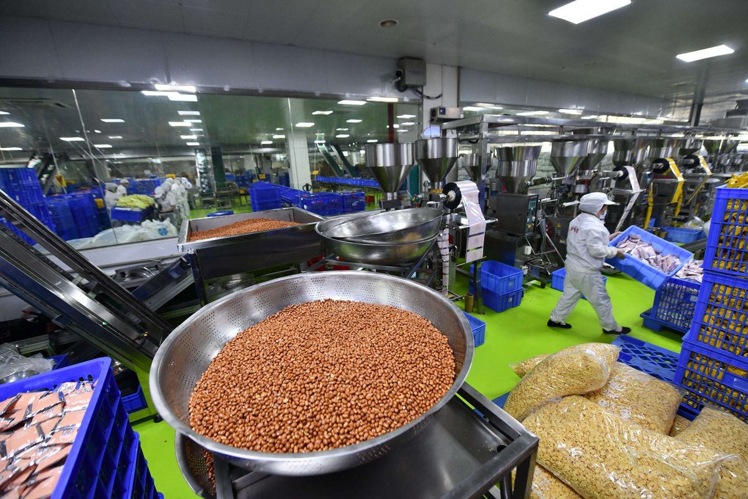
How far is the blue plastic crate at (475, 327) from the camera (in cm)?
241.2
